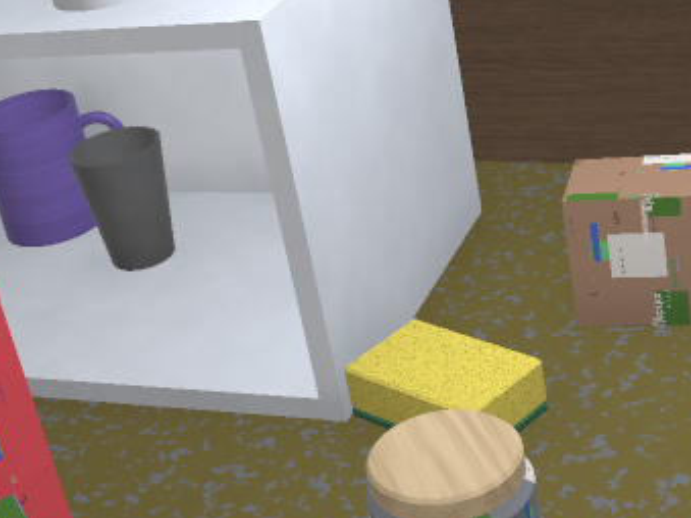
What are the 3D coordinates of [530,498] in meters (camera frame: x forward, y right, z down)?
(0.709, 0.088, 0.114)

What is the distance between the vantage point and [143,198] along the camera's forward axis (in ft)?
3.63

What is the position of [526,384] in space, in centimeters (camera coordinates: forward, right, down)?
(87.9, 10.7, 7.4)

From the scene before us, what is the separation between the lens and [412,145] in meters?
1.02

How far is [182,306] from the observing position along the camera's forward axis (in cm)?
107.0

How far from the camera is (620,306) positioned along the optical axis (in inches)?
37.90

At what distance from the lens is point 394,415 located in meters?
0.90

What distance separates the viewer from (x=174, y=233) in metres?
1.18

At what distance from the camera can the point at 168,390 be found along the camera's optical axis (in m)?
0.97

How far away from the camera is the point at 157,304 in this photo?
1.08m

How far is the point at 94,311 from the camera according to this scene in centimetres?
109.0
